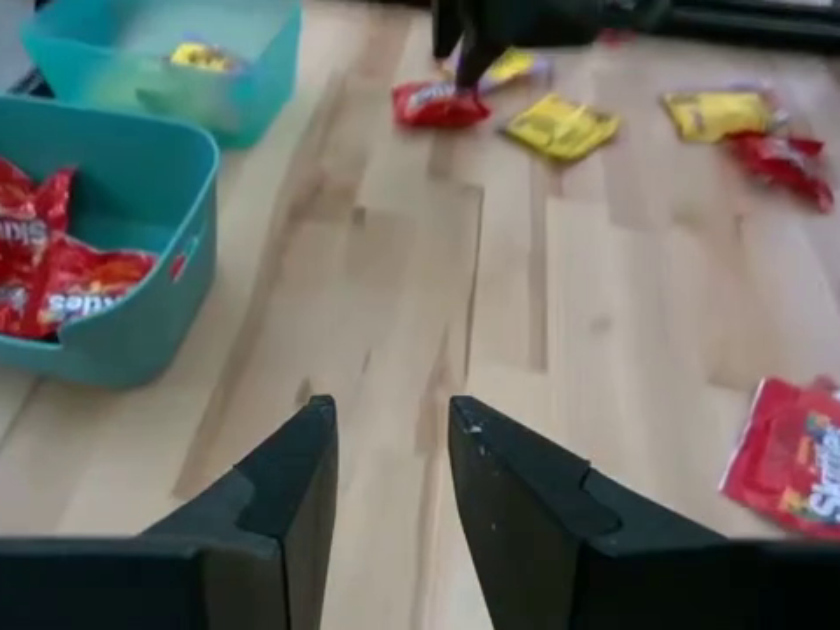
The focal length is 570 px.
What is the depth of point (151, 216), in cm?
35.9
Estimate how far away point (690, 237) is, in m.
0.38
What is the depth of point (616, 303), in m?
0.35
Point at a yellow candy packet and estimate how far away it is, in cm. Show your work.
Pixel: (560, 128)
Opposite edges: (520, 113), (600, 143)
Apparent size = sqrt((600 - 520)^2 + (143 - 113)^2) = 85 px
Real size ≈ 6.7 cm
Distance = focal length * real size / apparent size = 570 * 6.7 / 85 = 44.9 cm
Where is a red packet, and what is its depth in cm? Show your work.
Pixel: (429, 105)
Opposite edges: (394, 105), (483, 105)
Apparent size = 483 - 394 = 89 px
Real size ≈ 7.2 cm
Distance = focal length * real size / apparent size = 570 * 7.2 / 89 = 46.1 cm
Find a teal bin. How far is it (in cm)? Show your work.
Pixel: (111, 63)
Opposite edges: (44, 74), (294, 74)
Apparent size = 294 - 44 = 250 px
Real size ≈ 18.9 cm
Distance = focal length * real size / apparent size = 570 * 18.9 / 250 = 43.1 cm
